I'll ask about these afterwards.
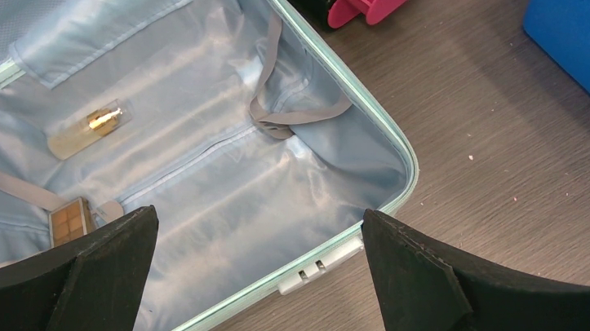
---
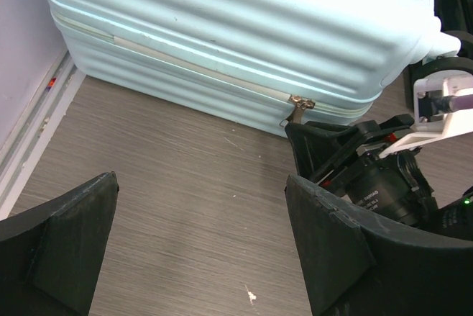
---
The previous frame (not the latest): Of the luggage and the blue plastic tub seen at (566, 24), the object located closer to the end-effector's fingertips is the luggage.
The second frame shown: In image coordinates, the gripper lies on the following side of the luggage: left.
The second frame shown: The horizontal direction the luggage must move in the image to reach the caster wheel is right.
